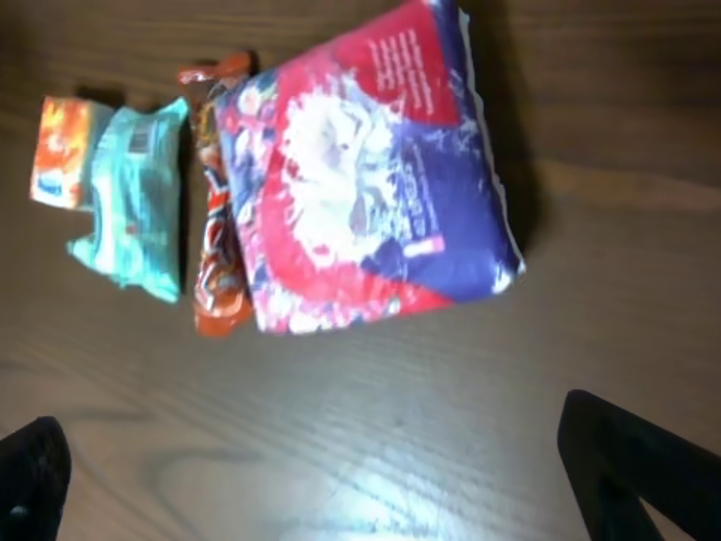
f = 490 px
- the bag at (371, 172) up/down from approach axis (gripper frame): 23 millimetres up
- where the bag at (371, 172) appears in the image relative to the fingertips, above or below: above
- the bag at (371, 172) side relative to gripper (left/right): right
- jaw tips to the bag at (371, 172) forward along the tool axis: 131 millimetres
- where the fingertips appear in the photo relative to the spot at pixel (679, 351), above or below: below
